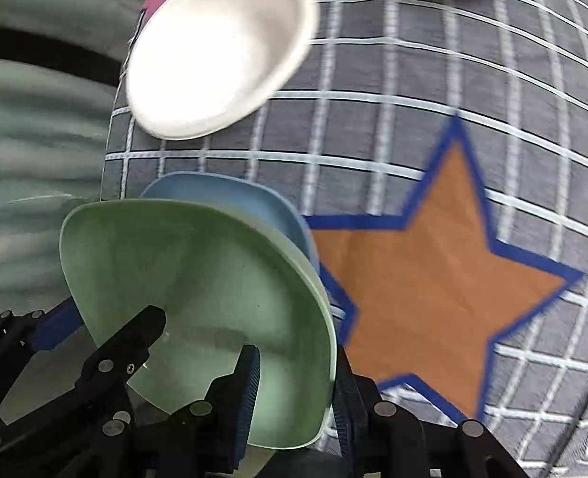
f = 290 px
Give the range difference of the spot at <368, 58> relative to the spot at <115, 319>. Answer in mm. About 50 millimeters.
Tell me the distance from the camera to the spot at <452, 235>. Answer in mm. About 180 millimeters.
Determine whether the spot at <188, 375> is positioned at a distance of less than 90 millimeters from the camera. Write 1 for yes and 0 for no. 0
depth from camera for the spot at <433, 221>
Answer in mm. About 184 millimeters.
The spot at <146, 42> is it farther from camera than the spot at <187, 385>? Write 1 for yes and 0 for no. 1
